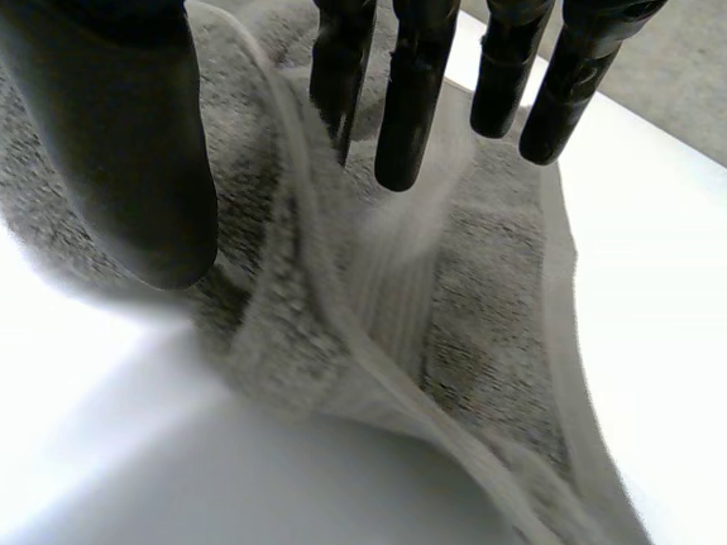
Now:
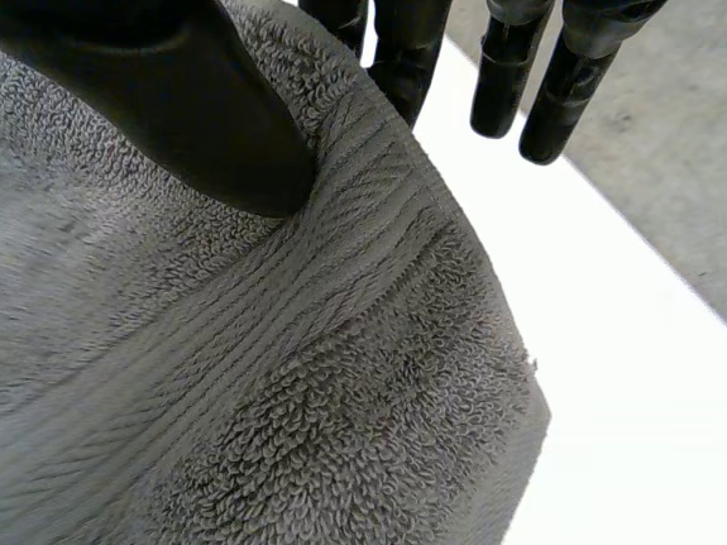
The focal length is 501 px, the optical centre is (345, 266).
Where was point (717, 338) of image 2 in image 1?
out of view
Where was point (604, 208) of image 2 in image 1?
[630, 114]
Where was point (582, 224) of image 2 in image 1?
[616, 132]
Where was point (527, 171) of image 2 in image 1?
hidden
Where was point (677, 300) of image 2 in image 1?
[726, 184]
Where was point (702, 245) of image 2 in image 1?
out of view
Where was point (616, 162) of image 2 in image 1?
[629, 68]
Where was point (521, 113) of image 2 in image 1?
hidden
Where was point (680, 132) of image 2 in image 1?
[690, 20]
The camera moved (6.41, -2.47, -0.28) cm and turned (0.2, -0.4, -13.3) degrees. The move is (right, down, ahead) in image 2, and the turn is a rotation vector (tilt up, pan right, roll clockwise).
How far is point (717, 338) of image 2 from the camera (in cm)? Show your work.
In image 1: out of view, so can't triangulate
Depth by eye ≈ 51.2 cm
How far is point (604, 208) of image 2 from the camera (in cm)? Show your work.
In image 1: (630, 114)
Lens distortion: small
Corrected for the turn = (630, 114) rotated by (-0.2, 0.4, 13.3) degrees = (662, 186)
Disparity in x = 662 - 604 = 58 px
Pixels from centre = 662 - 345 = 317 px
Depth = (focal length * move right - pixels from centre * move ahead) / disparity = (501 * 6.41 - 317 * (-0.28)) / 58 = (3211.41 - (-88.76)) / 58 = 3300.17 / 58 = 56.9 cm
